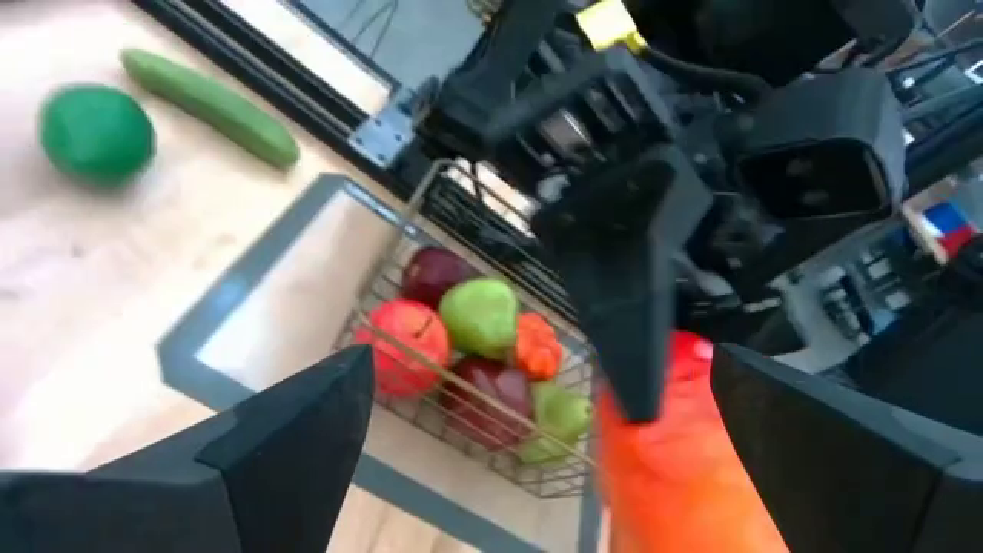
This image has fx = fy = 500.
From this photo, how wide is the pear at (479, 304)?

66 millimeters.

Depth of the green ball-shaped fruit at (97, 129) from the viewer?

347 millimeters.

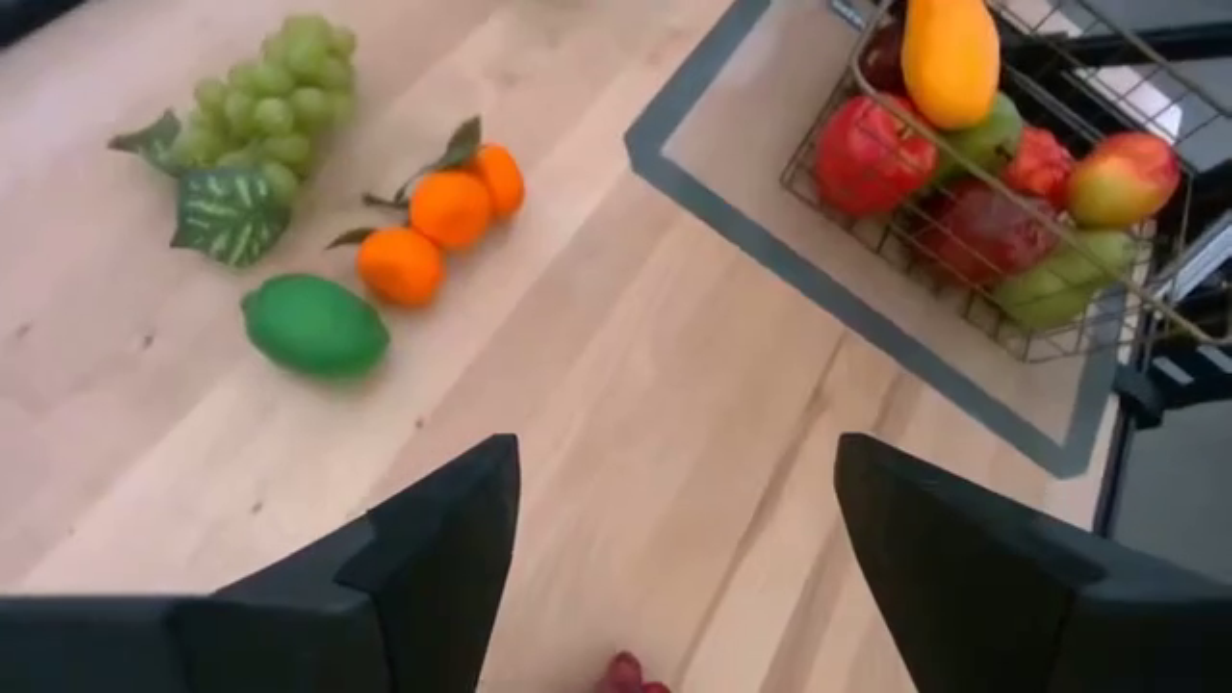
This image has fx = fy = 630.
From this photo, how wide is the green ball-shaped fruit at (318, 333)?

45 millimeters.

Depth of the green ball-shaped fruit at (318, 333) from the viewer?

290 millimeters.

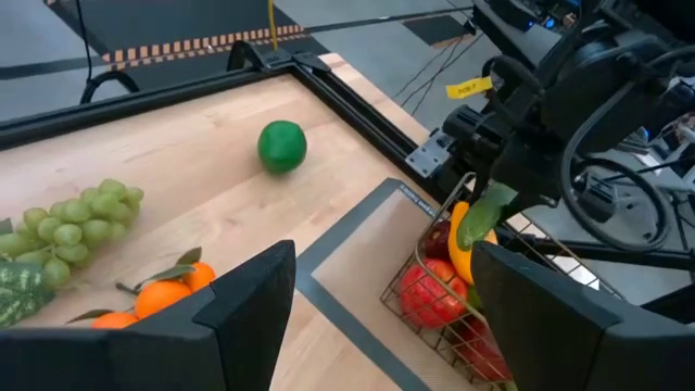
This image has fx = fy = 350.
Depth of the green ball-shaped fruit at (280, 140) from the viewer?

464 millimeters.

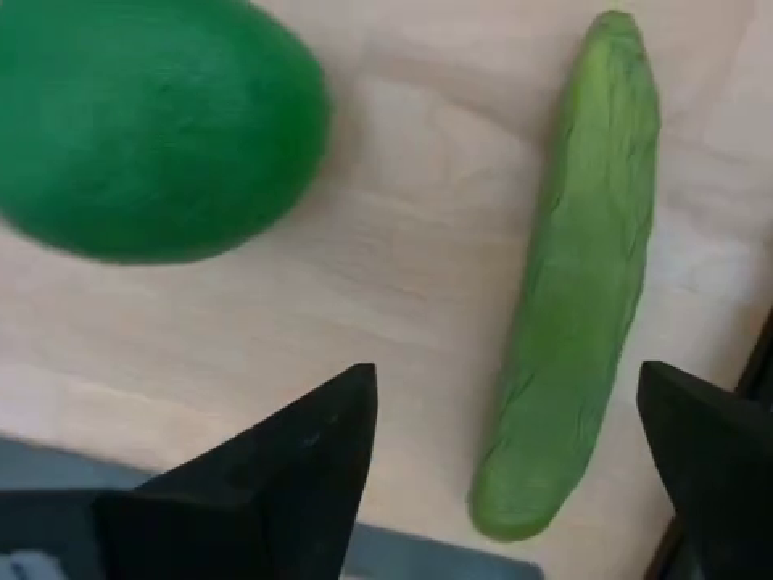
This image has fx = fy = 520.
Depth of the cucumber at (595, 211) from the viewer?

138 millimeters.

